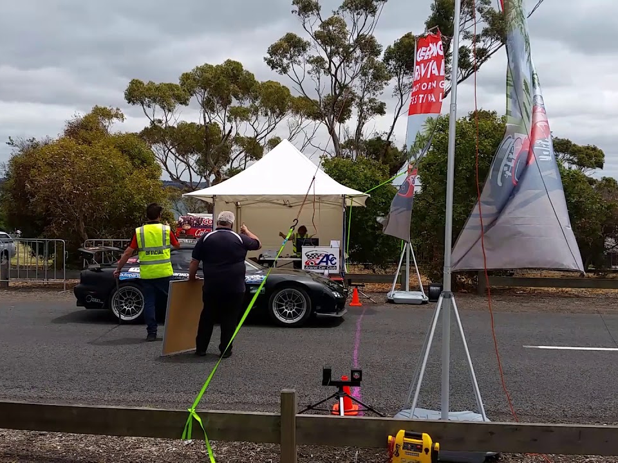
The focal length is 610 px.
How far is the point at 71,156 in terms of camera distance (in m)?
15.1

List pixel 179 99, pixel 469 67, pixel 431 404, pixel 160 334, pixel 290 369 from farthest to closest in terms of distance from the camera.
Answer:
pixel 179 99, pixel 469 67, pixel 160 334, pixel 290 369, pixel 431 404

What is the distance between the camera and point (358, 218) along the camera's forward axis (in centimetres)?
1798

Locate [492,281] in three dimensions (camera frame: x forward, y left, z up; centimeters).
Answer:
(1392, -416, -115)

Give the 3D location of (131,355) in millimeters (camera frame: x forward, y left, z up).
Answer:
(7460, 2178, -1516)

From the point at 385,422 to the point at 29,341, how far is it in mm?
6320

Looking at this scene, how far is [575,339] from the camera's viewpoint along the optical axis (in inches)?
351

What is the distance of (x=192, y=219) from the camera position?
93.6 ft

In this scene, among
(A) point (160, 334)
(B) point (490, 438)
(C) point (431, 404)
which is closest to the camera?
(B) point (490, 438)

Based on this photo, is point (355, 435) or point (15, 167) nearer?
point (355, 435)

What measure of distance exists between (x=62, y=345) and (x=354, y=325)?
4.35 m

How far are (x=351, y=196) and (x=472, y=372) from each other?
958 centimetres

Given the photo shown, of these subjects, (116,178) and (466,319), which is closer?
(466,319)

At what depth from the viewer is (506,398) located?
19.2ft

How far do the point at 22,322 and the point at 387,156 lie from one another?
26.2 m

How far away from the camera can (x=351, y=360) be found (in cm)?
733

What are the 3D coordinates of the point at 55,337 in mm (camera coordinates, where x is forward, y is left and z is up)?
(8576, 3576, -1491)

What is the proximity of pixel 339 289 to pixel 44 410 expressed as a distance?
6283 millimetres

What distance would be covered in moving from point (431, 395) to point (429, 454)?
8.40 feet

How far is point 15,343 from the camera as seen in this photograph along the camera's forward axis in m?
8.20

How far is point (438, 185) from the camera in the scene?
48.9 ft

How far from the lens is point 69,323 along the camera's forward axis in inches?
381

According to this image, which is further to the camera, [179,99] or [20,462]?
[179,99]
